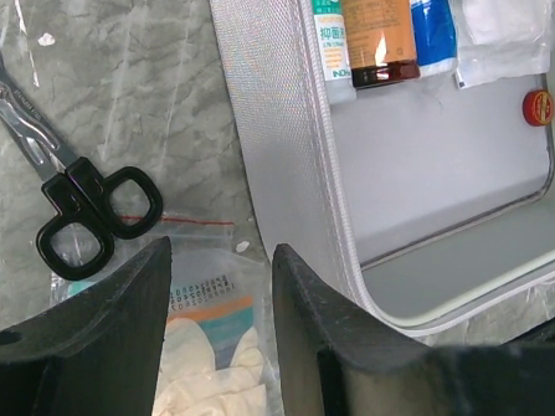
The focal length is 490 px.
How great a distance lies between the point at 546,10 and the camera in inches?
13.04

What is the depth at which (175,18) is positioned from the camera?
24.0 cm

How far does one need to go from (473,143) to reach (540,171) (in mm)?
74

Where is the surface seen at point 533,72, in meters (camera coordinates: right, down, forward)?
(0.179, -0.095, 0.350)

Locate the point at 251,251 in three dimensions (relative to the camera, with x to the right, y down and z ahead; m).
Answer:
(-0.015, 0.024, 0.271)

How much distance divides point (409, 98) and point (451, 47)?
1.58 inches

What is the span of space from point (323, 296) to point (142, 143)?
16.5 centimetres

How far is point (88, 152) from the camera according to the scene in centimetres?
22.6

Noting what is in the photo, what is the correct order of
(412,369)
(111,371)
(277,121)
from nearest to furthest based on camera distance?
(412,369)
(111,371)
(277,121)

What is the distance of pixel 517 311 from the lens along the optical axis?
387 mm

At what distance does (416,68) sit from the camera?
25.5 cm

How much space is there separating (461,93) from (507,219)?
0.298 feet

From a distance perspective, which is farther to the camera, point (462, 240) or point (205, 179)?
point (462, 240)

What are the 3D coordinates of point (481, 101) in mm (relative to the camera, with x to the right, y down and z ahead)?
(137, -72, 336)

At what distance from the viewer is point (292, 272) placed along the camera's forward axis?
4.51 inches

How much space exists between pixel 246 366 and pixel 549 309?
0.27 meters

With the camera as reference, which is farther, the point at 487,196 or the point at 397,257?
the point at 487,196

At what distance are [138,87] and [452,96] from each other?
0.20m

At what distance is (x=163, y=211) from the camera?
0.25m

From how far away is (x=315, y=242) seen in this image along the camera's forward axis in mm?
217

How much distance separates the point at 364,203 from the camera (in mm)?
296

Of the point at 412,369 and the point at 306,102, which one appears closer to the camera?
the point at 412,369

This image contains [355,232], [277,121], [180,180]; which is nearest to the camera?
[277,121]
